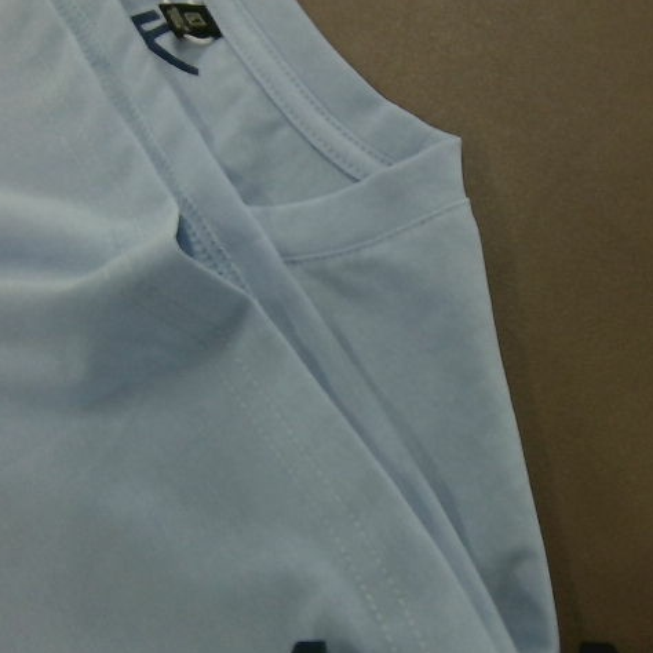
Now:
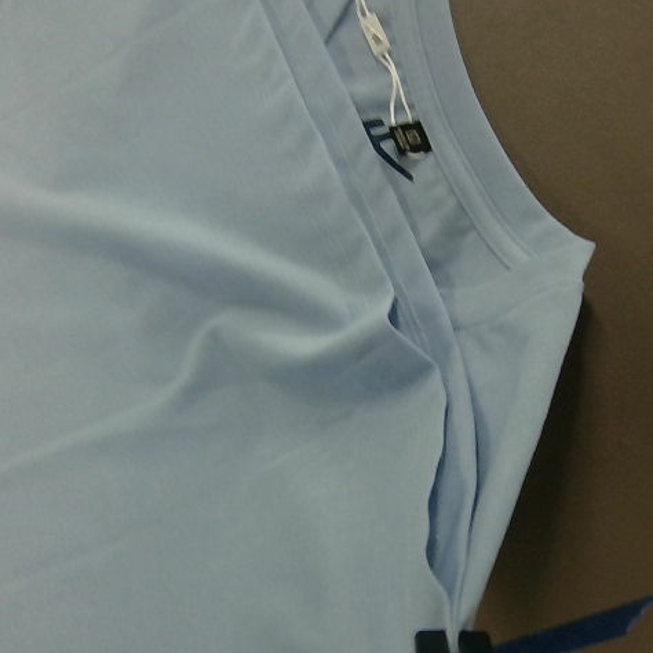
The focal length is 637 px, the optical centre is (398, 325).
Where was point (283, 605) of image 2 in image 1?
out of view
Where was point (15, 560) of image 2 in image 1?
out of view
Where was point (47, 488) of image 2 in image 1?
out of view
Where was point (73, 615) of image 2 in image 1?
out of view
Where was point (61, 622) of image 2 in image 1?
out of view
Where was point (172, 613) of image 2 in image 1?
out of view
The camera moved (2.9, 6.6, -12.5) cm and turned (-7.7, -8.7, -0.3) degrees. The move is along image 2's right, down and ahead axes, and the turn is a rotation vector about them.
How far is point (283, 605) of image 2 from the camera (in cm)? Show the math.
Match in image 1: out of view, so can't triangulate
Depth ≈ 27.6 cm
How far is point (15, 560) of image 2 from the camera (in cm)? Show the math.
Match in image 1: out of view, so can't triangulate
Depth ≈ 32.3 cm
